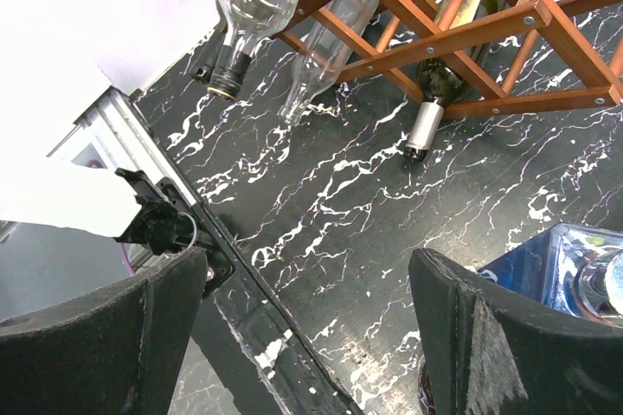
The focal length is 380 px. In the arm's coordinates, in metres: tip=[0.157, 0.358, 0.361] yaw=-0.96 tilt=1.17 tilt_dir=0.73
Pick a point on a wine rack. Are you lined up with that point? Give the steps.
Wine rack: pixel (536, 17)
Where the gripper would land if it went straight down: (393, 299)
Offset right in the picture: about 0.139 m
Offset up in the picture: about 0.187 m
Picture right, in the arm's axes = (cos(yaw), sin(yaw)) = (cos(-0.96), sin(-0.96)) = (0.574, -0.819)
Picture up, in the arm's axes = (-sin(yaw), cos(yaw)) = (0.819, 0.574)
Move = offset right * picture right + offset up * picture up = 0.139 * (0.574, -0.819) + 0.187 * (0.819, 0.574) = (0.233, -0.007) m
Goal = tip + move = (0.157, 0.358) + (0.233, -0.007) = (0.390, 0.351) m
Distance to move = sqrt(0.233^2 + (-0.007)^2) = 0.233 m
Lined up (within 0.02 m)? 0.233 >= 0.02, so no
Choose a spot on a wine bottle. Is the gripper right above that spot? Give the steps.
Wine bottle: pixel (320, 64)
Where the gripper would land if it went straight down: (393, 299)
Offset right in the picture: about -0.064 m
Offset up in the picture: about 0.287 m
Picture right, in the arm's axes = (cos(yaw), sin(yaw)) = (cos(-0.96), sin(-0.96)) = (0.574, -0.819)
Picture up, in the arm's axes = (-sin(yaw), cos(yaw)) = (0.819, 0.574)
Move = offset right * picture right + offset up * picture up = -0.064 * (0.574, -0.819) + 0.287 * (0.819, 0.574) = (0.198, 0.217) m
Goal = tip + move = (0.157, 0.358) + (0.198, 0.217) = (0.355, 0.575) m
Distance to move = sqrt(0.198^2 + 0.217^2) = 0.294 m
Lined up (within 0.02 m)? 0.294 >= 0.02, so no
